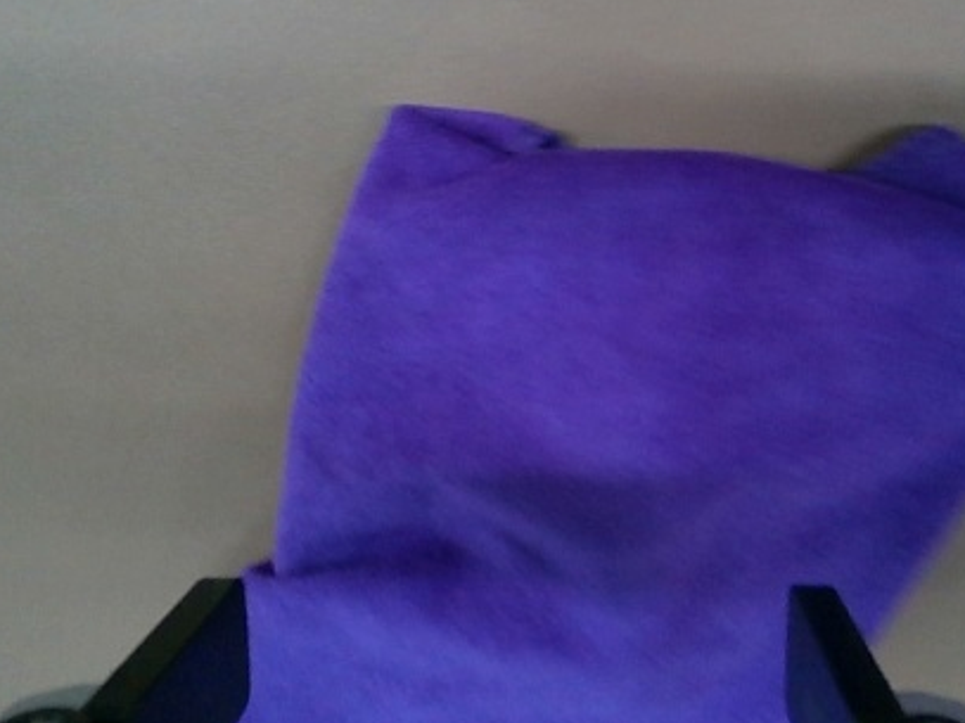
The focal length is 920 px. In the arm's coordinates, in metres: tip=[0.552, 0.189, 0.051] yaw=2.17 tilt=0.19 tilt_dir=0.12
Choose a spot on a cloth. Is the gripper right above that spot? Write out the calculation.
Cloth: pixel (624, 394)
Where the gripper would land: (551, 488)
Error right in the picture ≈ 0.016 m
Error up in the picture ≈ 0.023 m
Picture right, in the arm's axes = (cos(yaw), sin(yaw)) = (cos(2.17), sin(2.17)) = (-0.564, 0.826)
Picture up, in the arm's axes = (-sin(yaw), cos(yaw)) = (-0.826, -0.564)
Move = error right × picture right + error up × picture up = 0.016 × (-0.564, 0.826) + 0.023 × (-0.826, -0.564) = (-0.028, 0.000) m
New position = tip + move = (0.552, 0.189) + (-0.028, 0.000) = (0.524, 0.189) m
Length of the move = √((-0.028)² + 0.000²) = 0.028 m
Lined up (within 0.02 m)? 0.028 ≥ 0.02, so no
